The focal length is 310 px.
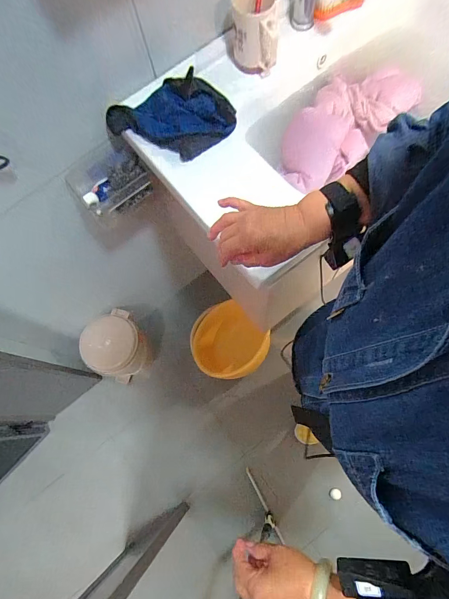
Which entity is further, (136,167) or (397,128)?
(136,167)

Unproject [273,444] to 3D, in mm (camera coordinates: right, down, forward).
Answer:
(204, 602, 1198)

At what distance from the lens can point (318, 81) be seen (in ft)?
2.688

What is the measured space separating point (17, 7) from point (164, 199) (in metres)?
0.359

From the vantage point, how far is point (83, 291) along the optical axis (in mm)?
1182

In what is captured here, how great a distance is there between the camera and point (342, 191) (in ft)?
1.328

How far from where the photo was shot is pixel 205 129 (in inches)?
26.42

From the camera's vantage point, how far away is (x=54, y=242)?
928 millimetres

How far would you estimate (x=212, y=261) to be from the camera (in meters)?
1.015

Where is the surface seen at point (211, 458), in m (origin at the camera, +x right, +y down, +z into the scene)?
(-0.055, 0.672, 1.218)

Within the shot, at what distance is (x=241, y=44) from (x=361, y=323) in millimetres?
677

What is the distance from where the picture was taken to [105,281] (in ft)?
3.997

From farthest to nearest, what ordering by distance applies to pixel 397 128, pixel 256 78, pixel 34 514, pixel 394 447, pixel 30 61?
1. pixel 34 514
2. pixel 256 78
3. pixel 30 61
4. pixel 397 128
5. pixel 394 447

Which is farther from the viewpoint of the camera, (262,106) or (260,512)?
(260,512)

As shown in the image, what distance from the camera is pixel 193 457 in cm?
122.8

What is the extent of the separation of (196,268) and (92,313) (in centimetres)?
48.7

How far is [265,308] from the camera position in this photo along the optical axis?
972 mm

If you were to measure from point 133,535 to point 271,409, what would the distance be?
0.721 m

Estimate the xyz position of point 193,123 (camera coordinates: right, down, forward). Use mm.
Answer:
(-58, -329, 670)

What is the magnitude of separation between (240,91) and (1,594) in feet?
6.786

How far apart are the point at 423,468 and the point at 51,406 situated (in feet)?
4.528

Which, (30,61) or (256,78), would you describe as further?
(256,78)

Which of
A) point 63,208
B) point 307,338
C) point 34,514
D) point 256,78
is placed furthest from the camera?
point 34,514
